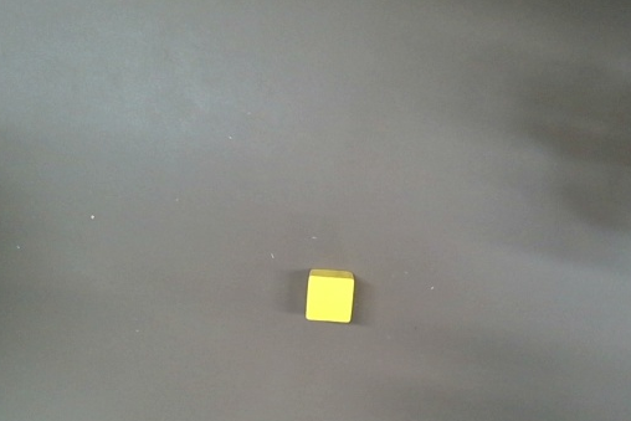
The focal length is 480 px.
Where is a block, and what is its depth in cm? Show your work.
Location: (331, 288)
Edge pixels: (307, 294), (352, 297)
Span in the image = √((352 − 307)² + (297 − 294)²) = 45 px
Real span ≈ 5.0 cm
Depth = focal length × real span ÷ span in the image = 480 × 5.0 ÷ 45 = 53.3 cm
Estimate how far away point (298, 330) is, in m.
0.584
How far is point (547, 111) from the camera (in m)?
0.527
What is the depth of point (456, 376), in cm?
58.7
